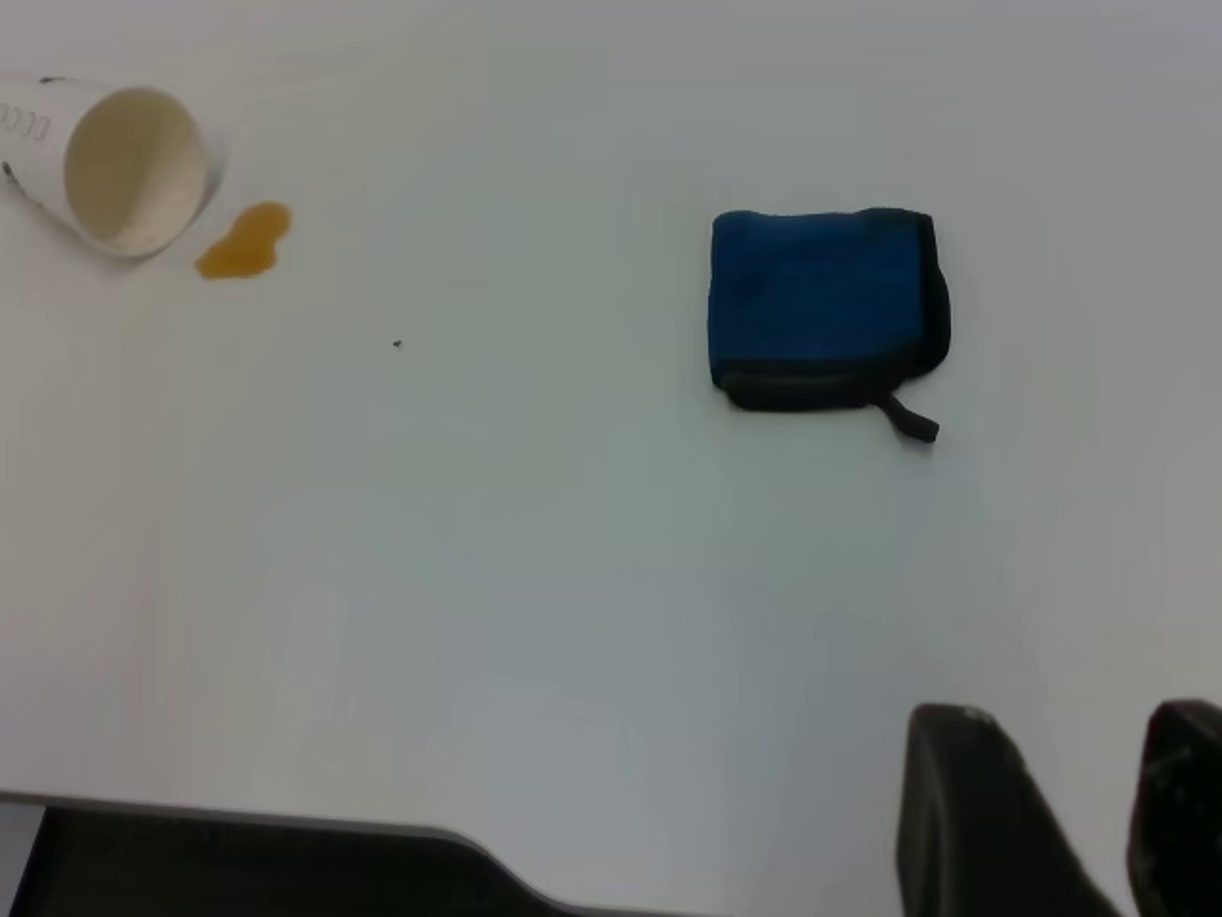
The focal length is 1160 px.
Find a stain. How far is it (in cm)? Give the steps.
Position in the image: (243, 253)
Edge pixels: (220, 278), (287, 208)
Span in the image = sqrt((287 - 220)^2 + (278 - 208)^2) = 97 px
Actual span: about 5.6 cm
Depth = focal length * actual span / span in the image = 1160 * 5.6 / 97 = 67.0 cm
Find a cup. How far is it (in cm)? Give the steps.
Position in the image: (100, 153)
Edge pixels: (100, 248), (105, 84)
Span in the image = sqrt((105 - 100)^2 + (248 - 84)^2) = 164 px
Actual span: about 8.5 cm
Depth = focal length * actual span / span in the image = 1160 * 8.5 / 164 = 60.1 cm
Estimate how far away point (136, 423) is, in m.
0.579
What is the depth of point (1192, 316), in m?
0.577
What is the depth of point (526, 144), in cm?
66.6
